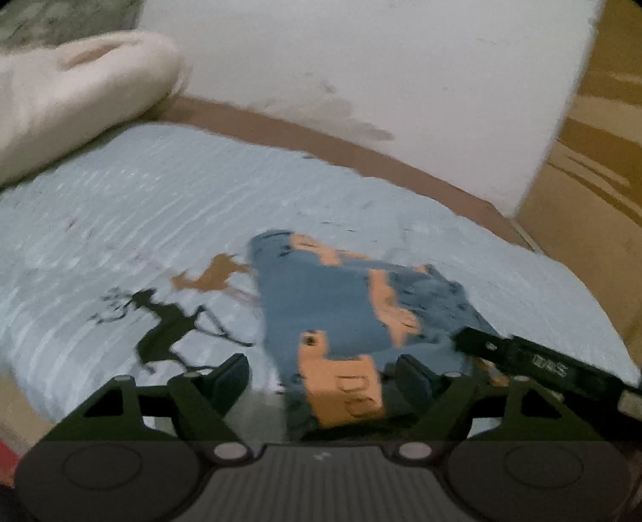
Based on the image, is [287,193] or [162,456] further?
[287,193]

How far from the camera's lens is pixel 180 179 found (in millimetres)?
412

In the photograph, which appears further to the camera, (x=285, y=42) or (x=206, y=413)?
(x=285, y=42)

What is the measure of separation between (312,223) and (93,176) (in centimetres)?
32.9

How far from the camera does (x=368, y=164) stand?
109.6 centimetres

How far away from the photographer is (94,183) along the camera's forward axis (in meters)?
0.340

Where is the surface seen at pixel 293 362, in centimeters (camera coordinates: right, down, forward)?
(-1.7, 6.2, 18.7)

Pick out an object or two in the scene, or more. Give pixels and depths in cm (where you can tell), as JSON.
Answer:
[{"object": "wooden panel", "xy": [609, 159]}, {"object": "light blue bedspread", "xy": [150, 210], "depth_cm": 32.0}]

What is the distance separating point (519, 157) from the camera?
1292 millimetres

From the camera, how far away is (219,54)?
1265 millimetres

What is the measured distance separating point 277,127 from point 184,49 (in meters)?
0.789

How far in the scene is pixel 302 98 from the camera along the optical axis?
1.344 meters

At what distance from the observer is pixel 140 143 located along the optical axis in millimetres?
497

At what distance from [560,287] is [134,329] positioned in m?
0.754

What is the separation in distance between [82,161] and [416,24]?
1.405m

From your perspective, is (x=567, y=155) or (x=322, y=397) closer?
(x=322, y=397)

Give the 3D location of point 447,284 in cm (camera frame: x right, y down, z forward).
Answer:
(12.9, 2.3, 30.5)

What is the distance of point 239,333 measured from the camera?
0.208 meters
